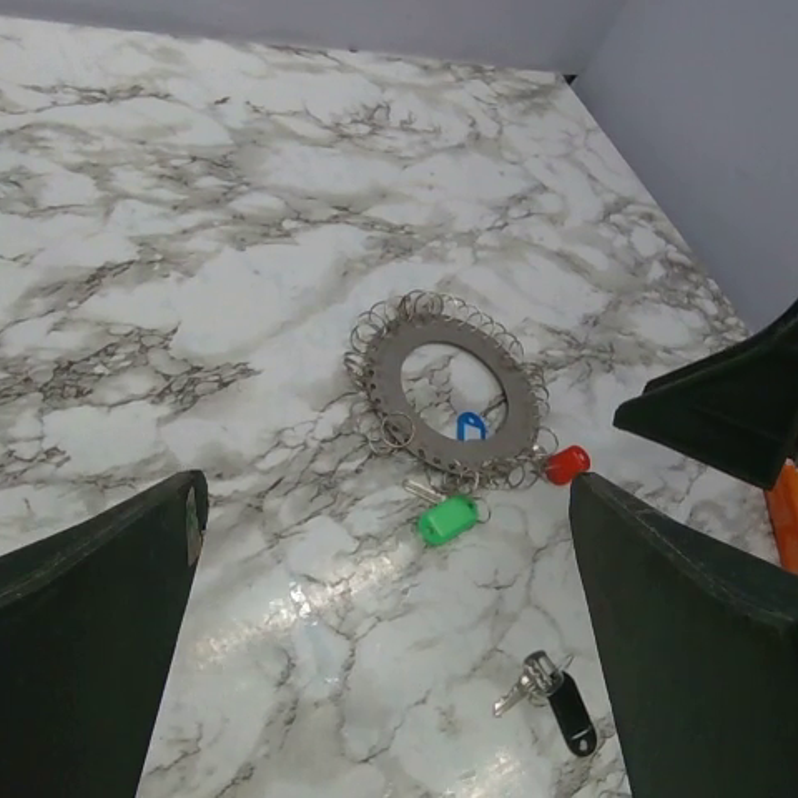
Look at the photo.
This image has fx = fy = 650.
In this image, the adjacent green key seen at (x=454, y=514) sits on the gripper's right.
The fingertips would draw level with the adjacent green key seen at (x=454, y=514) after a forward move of 133 mm.
